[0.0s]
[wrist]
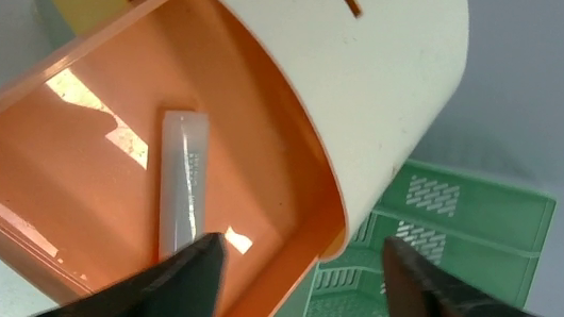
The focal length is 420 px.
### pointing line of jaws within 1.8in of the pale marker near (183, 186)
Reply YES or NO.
NO

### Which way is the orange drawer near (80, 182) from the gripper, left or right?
Left

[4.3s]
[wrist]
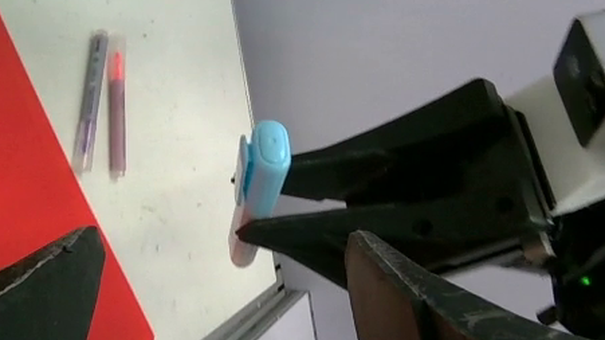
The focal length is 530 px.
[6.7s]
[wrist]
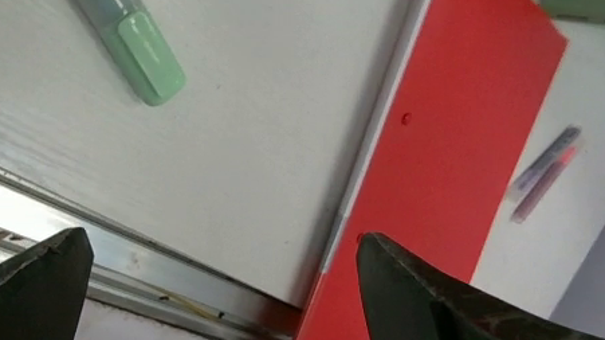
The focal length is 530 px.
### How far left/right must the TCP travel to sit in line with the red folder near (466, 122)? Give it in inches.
7.0in right

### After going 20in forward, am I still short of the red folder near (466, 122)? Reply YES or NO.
NO

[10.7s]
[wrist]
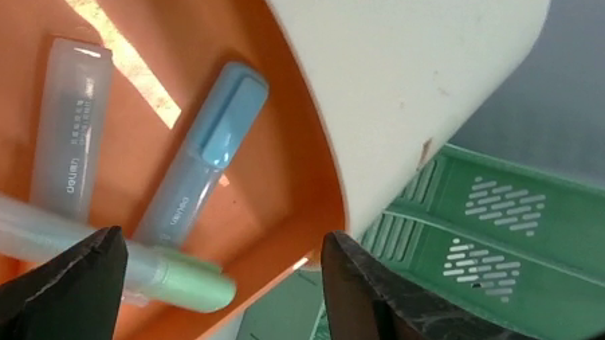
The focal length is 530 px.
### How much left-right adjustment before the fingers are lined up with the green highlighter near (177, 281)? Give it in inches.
0.8in left

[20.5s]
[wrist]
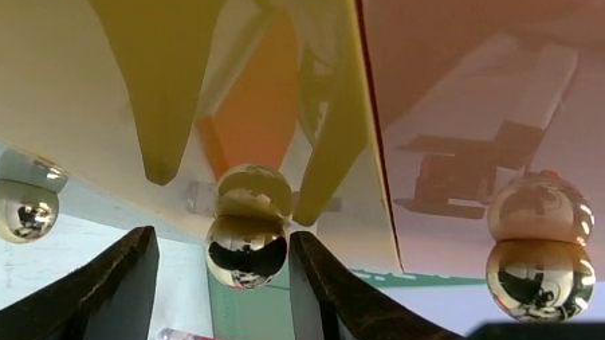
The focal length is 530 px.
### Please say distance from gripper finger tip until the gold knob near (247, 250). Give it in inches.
0.6in

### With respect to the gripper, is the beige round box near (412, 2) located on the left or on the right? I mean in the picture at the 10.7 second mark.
Right

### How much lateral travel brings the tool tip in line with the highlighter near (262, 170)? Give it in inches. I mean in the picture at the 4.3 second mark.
0.5in right

